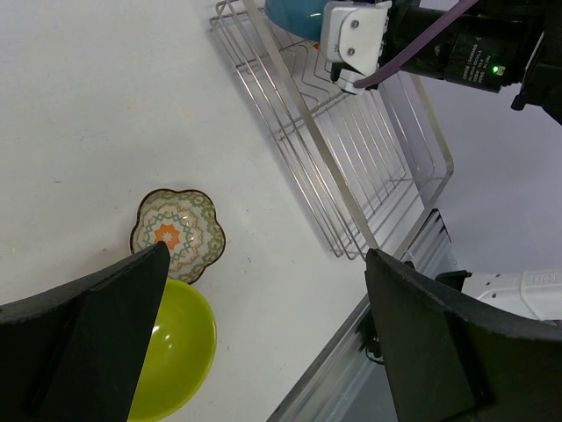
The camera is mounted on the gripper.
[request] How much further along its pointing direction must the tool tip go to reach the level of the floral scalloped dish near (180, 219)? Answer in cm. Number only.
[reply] 15.2
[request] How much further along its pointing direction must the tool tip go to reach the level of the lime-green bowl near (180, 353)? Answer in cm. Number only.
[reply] 2.1
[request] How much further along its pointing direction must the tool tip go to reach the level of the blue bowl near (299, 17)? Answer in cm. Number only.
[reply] 33.6
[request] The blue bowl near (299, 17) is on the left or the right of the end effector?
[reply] right
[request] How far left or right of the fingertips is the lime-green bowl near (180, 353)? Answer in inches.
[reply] left by 3.5
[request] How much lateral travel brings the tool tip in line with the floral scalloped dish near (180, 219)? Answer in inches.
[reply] left by 4.1
